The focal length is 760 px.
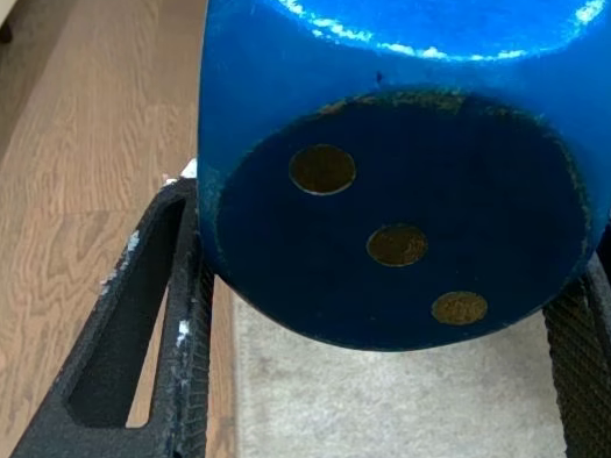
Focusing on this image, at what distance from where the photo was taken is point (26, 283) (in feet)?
3.43

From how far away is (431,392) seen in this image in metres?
0.88

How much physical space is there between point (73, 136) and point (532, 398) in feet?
2.84

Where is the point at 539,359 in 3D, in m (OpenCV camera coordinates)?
(0.278, 0.156, 0.907)

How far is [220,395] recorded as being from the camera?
898 millimetres

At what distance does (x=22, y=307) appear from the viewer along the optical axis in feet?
3.31

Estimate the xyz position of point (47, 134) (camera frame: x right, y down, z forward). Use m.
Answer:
(-0.448, -0.165, 1.315)

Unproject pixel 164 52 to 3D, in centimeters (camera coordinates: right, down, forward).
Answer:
(-28.5, -35.6, 153.4)

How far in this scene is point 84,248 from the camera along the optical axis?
1093mm

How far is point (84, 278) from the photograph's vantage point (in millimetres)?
1047

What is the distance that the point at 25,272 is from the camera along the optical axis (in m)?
1.06

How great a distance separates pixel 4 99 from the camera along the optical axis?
1.40 meters

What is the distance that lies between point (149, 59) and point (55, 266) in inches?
23.18

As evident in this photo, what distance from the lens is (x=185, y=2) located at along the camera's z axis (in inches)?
67.02
